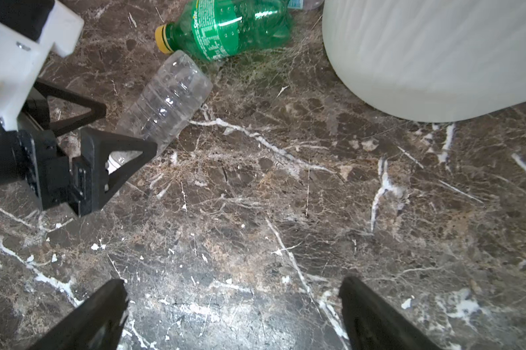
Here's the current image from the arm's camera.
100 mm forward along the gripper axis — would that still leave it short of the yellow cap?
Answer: Yes
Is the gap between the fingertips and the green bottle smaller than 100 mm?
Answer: No
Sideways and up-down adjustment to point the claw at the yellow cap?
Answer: Left: 84 mm, up: 94 mm
